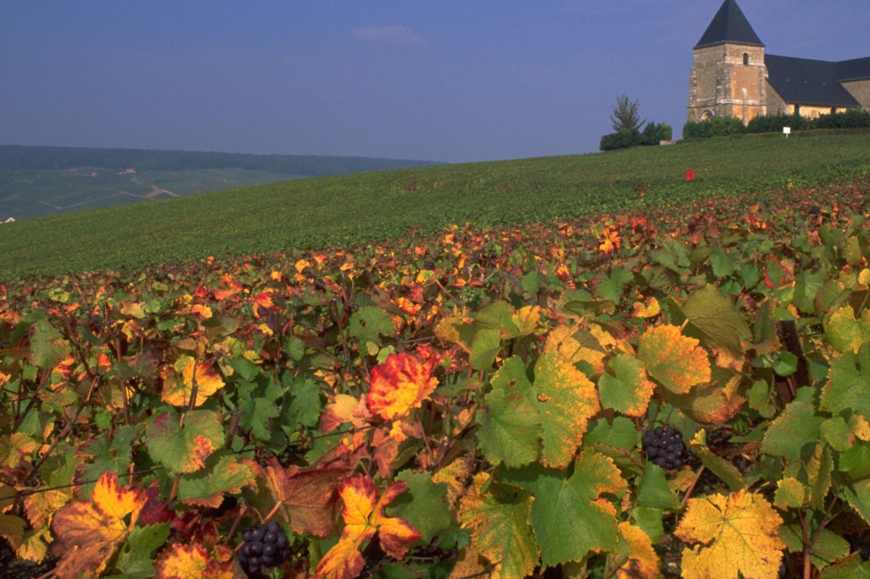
[request] How far apart are the orange autumn leaf located at 94,527 and the green vine leaf located at 575,510 in real space, point to point?
[reply] Approximately 0.513 m
[request] Tell me how far into the scene the orange autumn leaf located at 94,527 sits, measured from the camera.
[reply] Approximately 1.030 m
[request] Tell me the distance from the camera to pixel 4,453.
[reply] Approximately 1.084 m
[request] distance camera the green vine leaf located at 575,510
[reply] Approximately 1.031 m
[request] So how far away from us is pixel 557,427 in this picture?
[reply] Approximately 1.029 m
[request] Check whether the distance from the camera to pixel 837,437 is below 0.4 m.
[reply] No
